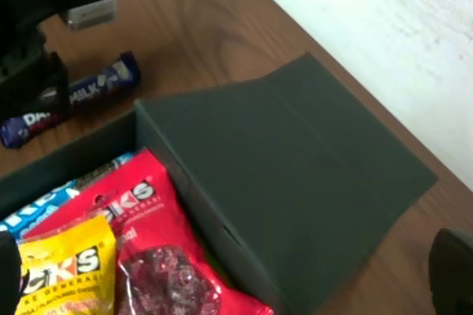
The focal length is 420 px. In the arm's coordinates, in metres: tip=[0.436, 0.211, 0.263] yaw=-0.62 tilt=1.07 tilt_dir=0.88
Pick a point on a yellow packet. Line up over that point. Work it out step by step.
Yellow packet: pixel (69, 260)
Spot straight below the gripper: below the image
Gap right in the image ≈ -0.074 m
Gap up in the image ≈ 0.053 m
Image right, in the arm's axes = (cos(yaw), sin(yaw)) = (cos(-0.62), sin(-0.62)) = (0.814, -0.581)
Image up, in the arm's axes = (-sin(yaw), cos(yaw)) = (0.581, 0.814)
Move = gap right × image right + gap up × image up = -0.074 × (0.814, -0.581) + 0.053 × (0.581, 0.814) = (-0.029, 0.086) m
New position = tip + move = (0.436, 0.211) + (-0.029, 0.086) = (0.407, 0.297) m
Distance to move = √((-0.029)² + 0.086²) = 0.091 m
Lined up before moving (within 0.02 m)? 0.091 ≥ 0.02, so no
